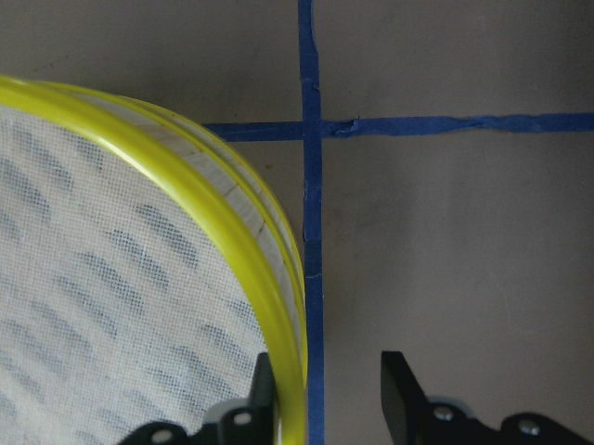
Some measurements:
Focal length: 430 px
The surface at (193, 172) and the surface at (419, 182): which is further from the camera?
surface at (419, 182)
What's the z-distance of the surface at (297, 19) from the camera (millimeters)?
225
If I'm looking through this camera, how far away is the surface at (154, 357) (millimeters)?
170
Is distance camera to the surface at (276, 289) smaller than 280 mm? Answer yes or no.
yes
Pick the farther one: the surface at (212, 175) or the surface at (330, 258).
surface at (330, 258)
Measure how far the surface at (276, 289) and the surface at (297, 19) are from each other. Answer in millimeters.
161
